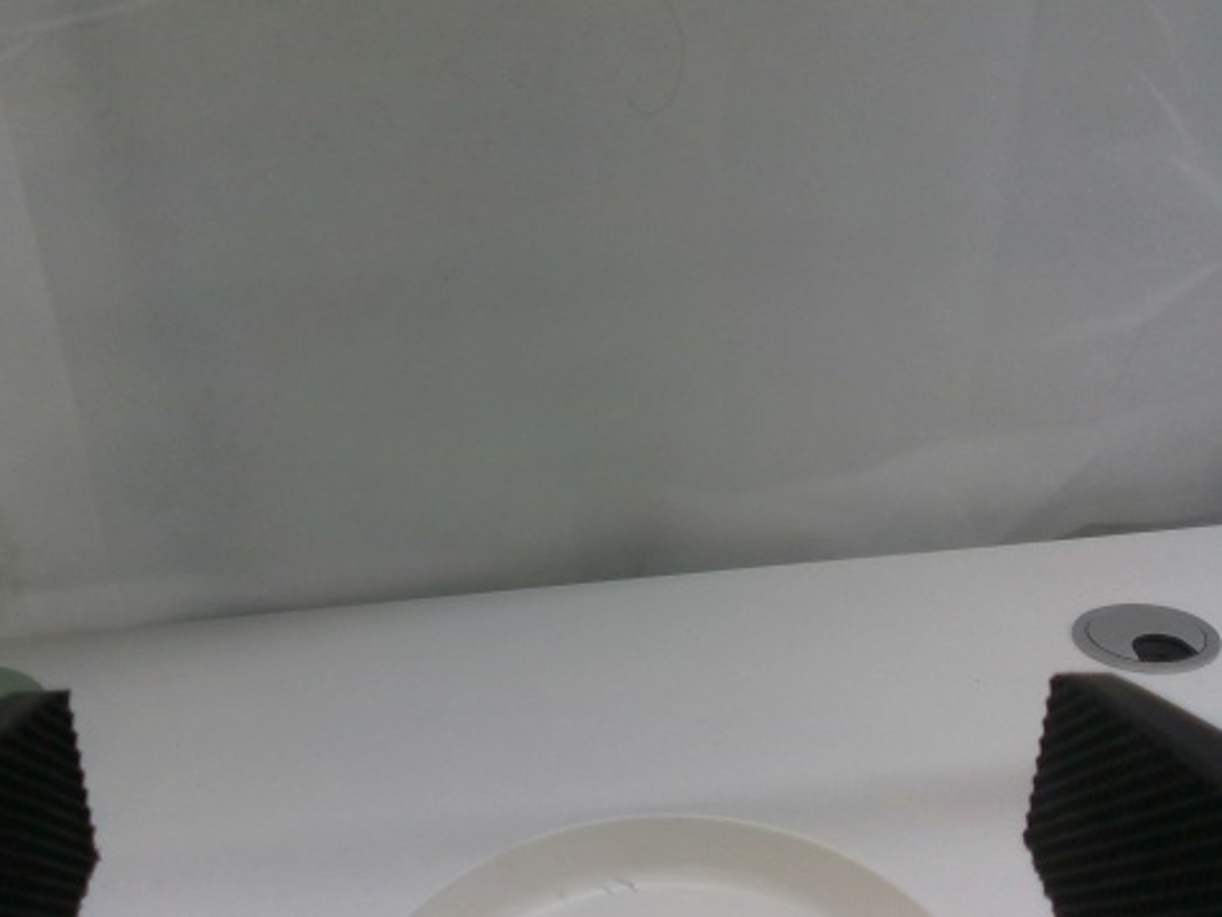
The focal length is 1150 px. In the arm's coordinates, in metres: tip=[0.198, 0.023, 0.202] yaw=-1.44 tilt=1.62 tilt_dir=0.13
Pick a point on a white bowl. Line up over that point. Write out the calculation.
White bowl: at (663, 874)
Going straight down, the gripper lands: below the image
Error right in the image ≈ 0.018 m
Error up in the image ≈ 0.228 m
Image right, in the arm's axes = (cos(yaw), sin(yaw)) = (cos(-1.44), sin(-1.44)) = (0.130, -0.991)
Image up, in the arm's axes = (-sin(yaw), cos(yaw)) = (0.991, 0.130)
Move = error right · image right + error up · image up = 0.018 · (0.130, -0.991) + 0.228 · (0.991, 0.130) = (0.228, 0.012) m
Target = tip + move = (0.198, 0.023) + (0.228, 0.012) = (0.426, 0.035) m
Distance to move = √(0.228² + 0.012²) = 0.228 m
Lined up to begin with (within 0.02 m)? 0.228 ≥ 0.02, so no
